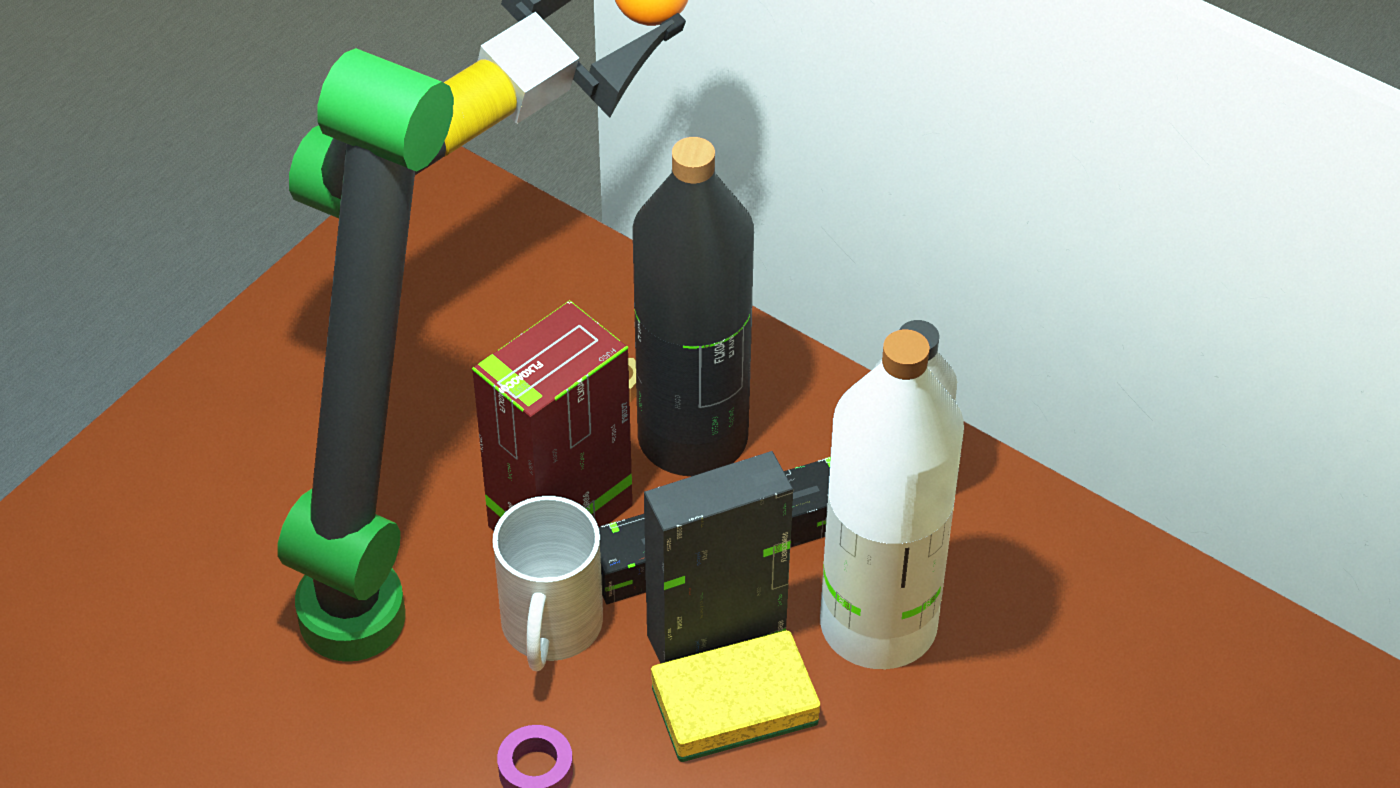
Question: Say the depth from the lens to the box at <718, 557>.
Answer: Relative to the camera, the box at <718, 557> sits at a depth of 1.78 m.

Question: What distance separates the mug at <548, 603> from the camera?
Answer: From the lens, the mug at <548, 603> is about 1.81 m away.

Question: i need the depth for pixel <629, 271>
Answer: Pixel <629, 271> is at a depth of 2.12 m.

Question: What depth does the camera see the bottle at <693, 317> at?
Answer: The camera sees the bottle at <693, 317> at a depth of 1.84 m.

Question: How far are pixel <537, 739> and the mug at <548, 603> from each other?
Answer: The 3D distance between pixel <537, 739> and the mug at <548, 603> comes to 0.10 m.

